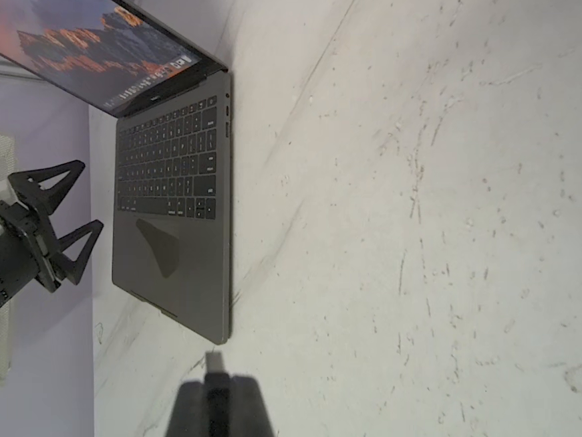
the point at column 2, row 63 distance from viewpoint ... 703 millimetres
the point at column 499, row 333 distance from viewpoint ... 215 millimetres
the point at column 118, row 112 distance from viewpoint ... 565 millimetres
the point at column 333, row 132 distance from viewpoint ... 283 millimetres
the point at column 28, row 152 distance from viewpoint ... 732 millimetres
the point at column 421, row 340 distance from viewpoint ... 244 millimetres
